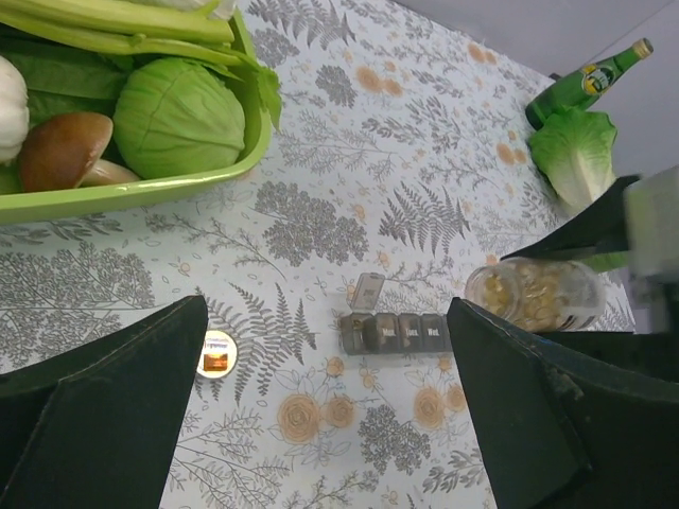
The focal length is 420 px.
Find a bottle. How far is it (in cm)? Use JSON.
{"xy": [578, 89], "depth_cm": 65.6}
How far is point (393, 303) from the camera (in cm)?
44.5
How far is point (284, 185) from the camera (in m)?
0.425
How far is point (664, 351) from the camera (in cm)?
18.3
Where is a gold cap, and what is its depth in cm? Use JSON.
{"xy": [642, 47], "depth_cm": 59.9}
